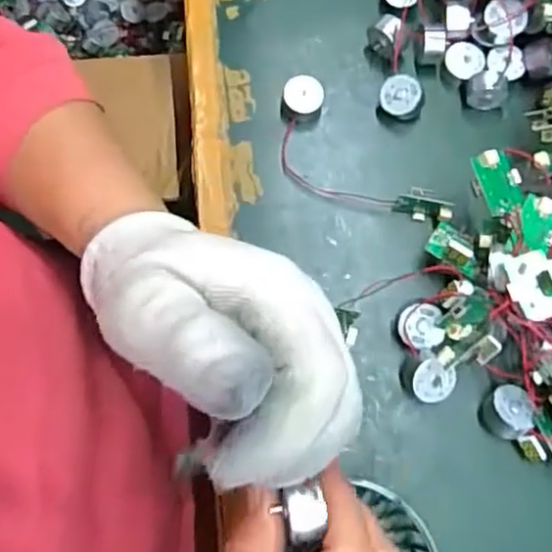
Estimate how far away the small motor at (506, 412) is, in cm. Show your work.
Edges: (507, 383), (507, 440)
Physical size ≈ 2.9 cm
Apparent size = 440 − 383 = 57 px
Focal length ≈ 660 px
Distance = focal length × physical size / apparent size = 660 × 2.9 / 57 = 33.6 cm
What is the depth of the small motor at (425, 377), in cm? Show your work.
Edges: (400, 379), (457, 379)
Physical size ≈ 2.9 cm
Apparent size = 457 − 400 = 57 px
Distance = focal length × physical size / apparent size = 660 × 2.9 / 57 = 33.6 cm
